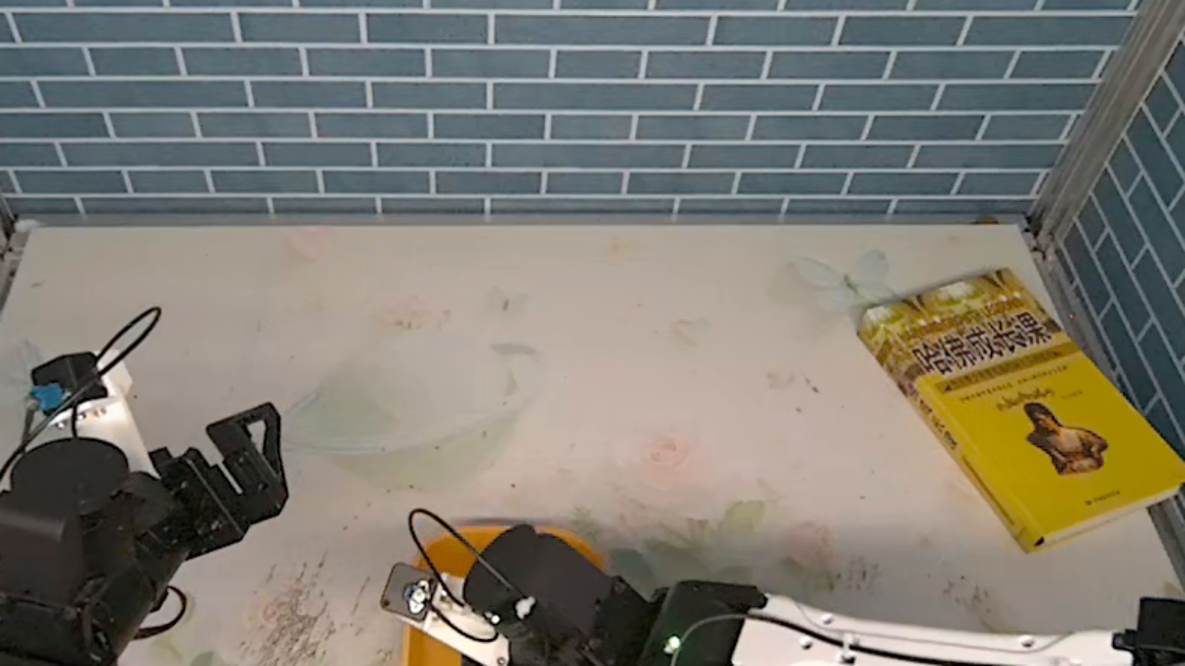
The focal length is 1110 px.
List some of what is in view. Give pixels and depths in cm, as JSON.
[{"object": "yellow book", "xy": [1062, 452], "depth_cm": 100.8}]
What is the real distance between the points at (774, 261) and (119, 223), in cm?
73.7
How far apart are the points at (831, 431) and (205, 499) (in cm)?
64.9
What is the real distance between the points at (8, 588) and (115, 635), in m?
0.07
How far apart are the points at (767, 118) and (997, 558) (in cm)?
49.0
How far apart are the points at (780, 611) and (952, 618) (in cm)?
46.4
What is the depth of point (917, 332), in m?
1.10
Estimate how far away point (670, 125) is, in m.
1.18
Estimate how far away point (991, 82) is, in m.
1.14
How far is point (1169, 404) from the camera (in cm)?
108.2
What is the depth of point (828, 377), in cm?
110.6
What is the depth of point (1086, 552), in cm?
98.0
